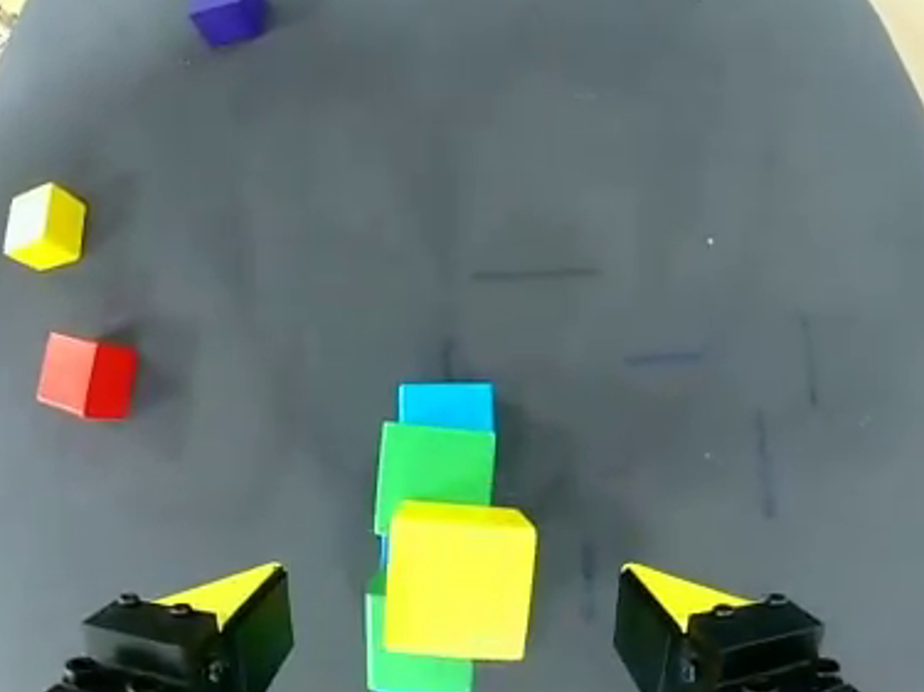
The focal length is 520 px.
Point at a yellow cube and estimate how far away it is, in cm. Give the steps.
Position in the image: (459, 584)
Endpoints: (387, 575), (532, 587)
Size in pixels = sqrt((532 - 387)**2 + (587 - 575)**2) = 145 px
Actual size ~ 3.0 cm
Depth = focal length * actual size / size in pixels = 520 * 3.0 / 145 = 10.8 cm
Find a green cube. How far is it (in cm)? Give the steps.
Position in the image: (442, 466)
Endpoints: (377, 478), (492, 488)
Size in pixels = sqrt((492 - 377)**2 + (488 - 478)**2) = 115 px
Actual size ~ 3.0 cm
Depth = focal length * actual size / size in pixels = 520 * 3.0 / 115 = 13.6 cm
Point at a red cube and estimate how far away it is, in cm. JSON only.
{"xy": [87, 375], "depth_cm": 16.0}
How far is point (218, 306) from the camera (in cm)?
19.3
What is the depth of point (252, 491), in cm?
18.7
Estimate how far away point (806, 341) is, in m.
0.20
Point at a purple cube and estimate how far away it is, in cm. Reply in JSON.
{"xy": [227, 11], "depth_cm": 18.2}
